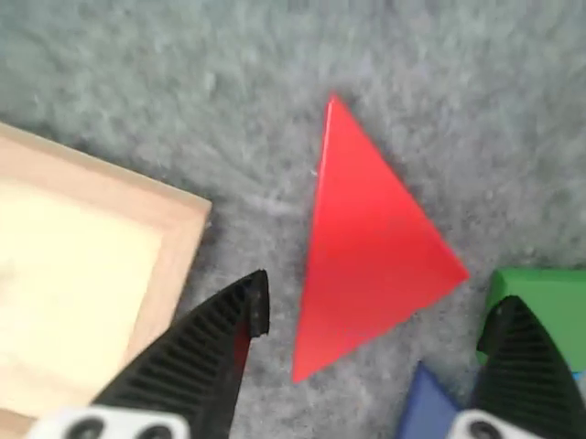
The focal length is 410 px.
depth of the red triangle seen at (366, 248)
a: 3.1 cm
b: 12.6 cm
c: 1.5 cm
d: 6.3 cm
b
depth of pixel (413, 370)
a: 15.2 cm
b: 4.7 cm
c: 27.3 cm
d: 8.4 cm
a
depth of pixel (395, 25)
a: 17.2 cm
b: 10.6 cm
b
depth of pixel (336, 201)
a: 11.9 cm
b: 4.6 cm
c: 7.4 cm
d: 2.8 cm
a
depth of pixel (552, 321)
a: 36.1 cm
b: 59.4 cm
c: 13.3 cm
d: 21.9 cm
c
depth of pixel (58, 150)
a: 23.4 cm
b: 11.1 cm
b
Estimate the camera's range to pixel (447, 40).
a: 6.7 cm
b: 10.8 cm
b
